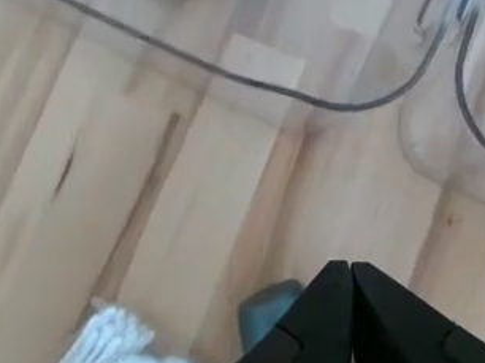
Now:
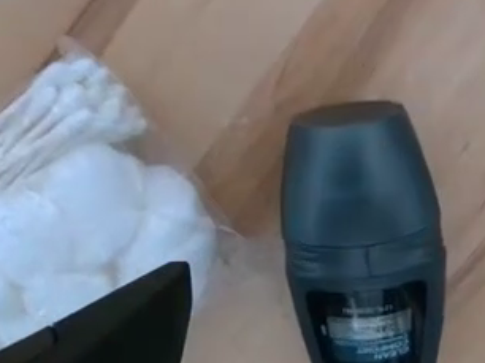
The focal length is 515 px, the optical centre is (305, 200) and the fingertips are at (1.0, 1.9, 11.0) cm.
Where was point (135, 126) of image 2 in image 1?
[148, 337]
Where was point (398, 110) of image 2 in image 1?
[297, 283]
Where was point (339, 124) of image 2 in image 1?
[266, 302]
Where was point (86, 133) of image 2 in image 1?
[122, 351]
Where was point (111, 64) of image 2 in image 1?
[125, 301]
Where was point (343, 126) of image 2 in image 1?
[268, 302]
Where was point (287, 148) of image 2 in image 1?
[239, 323]
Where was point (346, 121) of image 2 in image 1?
[270, 299]
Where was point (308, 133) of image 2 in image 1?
[249, 312]
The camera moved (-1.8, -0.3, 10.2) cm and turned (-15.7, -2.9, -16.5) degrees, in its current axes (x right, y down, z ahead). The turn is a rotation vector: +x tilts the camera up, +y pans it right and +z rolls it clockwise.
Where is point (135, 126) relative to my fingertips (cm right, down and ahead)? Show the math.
In image 1: (148, 337)
Lens distortion: small
With the camera's turn undone = (148, 337) rotated by (15.7, 2.9, 16.5) degrees = (168, 149)
Parallax in x = 168 − 135 = 33 px
Pixels from centre = 168 − 305 = -137 px
Depth = (focal length × move right − pixels from centre × move ahead) ÷ parallax = (515 × (-1.8) − (-137) × 10.2) ÷ 33 = (-927 − (-1397.4)) ÷ 33 = 470.4 ÷ 33 = 14.3 cm
Right of the camera = (x − centre x) × depth ÷ focal length = (135 − 305) × 14.3 ÷ 515 = -4.7 cm
Down from the camera = (y − centre y) × depth ÷ focal length = (126 − 200) × 14.3 ÷ 515 = -2.1 cm
From the fingertips = (right, down, depth) − fingertips = (-4.7, -2.1, 14.3) − (1.0, 1.9, 11.0) = (-5.7, -4.0, 3.3) cm
Between the fingers? no
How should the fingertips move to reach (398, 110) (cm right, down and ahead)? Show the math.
In image 1: (297, 283)
Lens distortion: small
With the camera's turn undone = (297, 283) rotated by (15.7, 2.9, 16.5) degrees = (320, 141)
Parallax in x = 320 − 398 = -78 px
Pixels from centre = 320 − 305 = 15 px
Depth = (focal length × move right − pixels from centre × move ahead) ÷ parallax = (515 × (-1.8) − 15 × 10.2) ÷ (-78) = (-927 − 153) ÷ (-78) = -1080 ÷ (-78) = 13.8 cm
Right of the camera = (x − centre x) × depth ÷ focal length = (398 − 305) × 13.8 ÷ 515 = 2.5 cm
Down from the camera = (y − centre y) × depth ÷ focal length = (110 − 200) × 13.8 ÷ 515 = -2.4 cm
From the fingertips = (right, down, depth) − fingertips = (2.5, -2.4, 13.8) − (1.0, 1.9, 11.0) = (1.5, -4.3, 2.8) cm
Between the fingers? no
